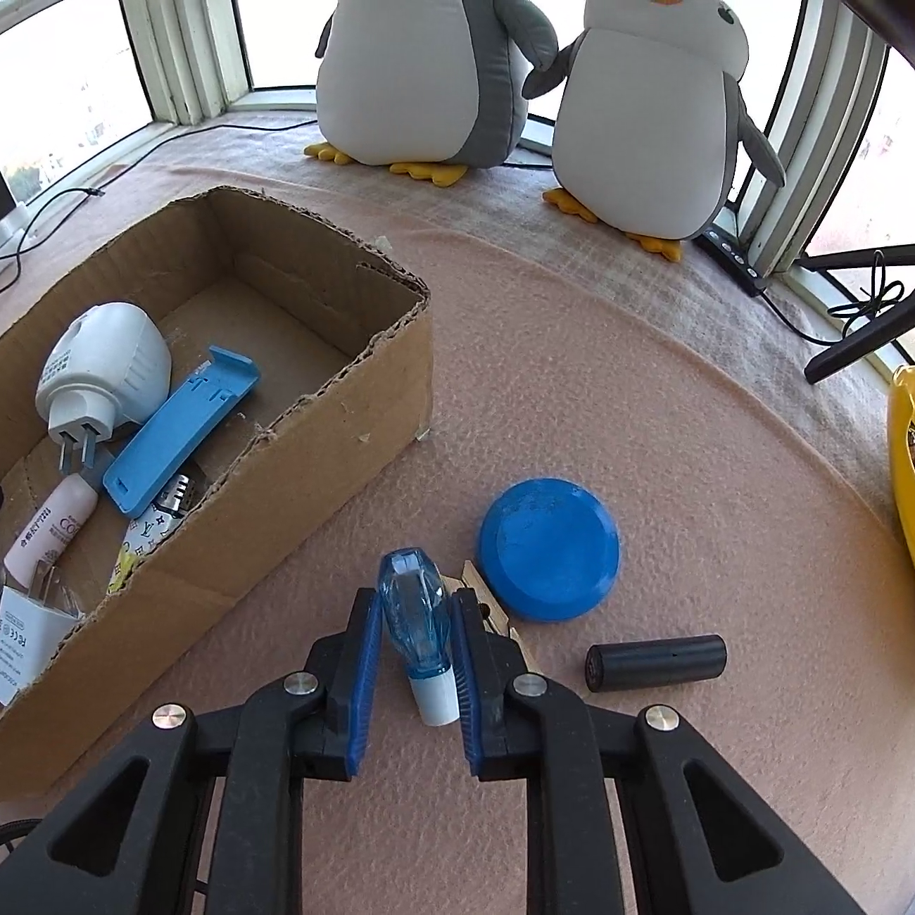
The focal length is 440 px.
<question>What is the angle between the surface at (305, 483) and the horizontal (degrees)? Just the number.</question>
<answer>88</answer>
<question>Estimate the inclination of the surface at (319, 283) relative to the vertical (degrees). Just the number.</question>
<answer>5</answer>
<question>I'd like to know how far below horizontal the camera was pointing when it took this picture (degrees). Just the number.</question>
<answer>61</answer>
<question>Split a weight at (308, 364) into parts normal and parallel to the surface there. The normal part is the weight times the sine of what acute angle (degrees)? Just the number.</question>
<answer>89</answer>
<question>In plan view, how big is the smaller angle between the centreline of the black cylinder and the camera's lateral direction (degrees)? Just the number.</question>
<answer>1</answer>
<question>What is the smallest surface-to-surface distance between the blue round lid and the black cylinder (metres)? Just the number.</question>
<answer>0.012</answer>
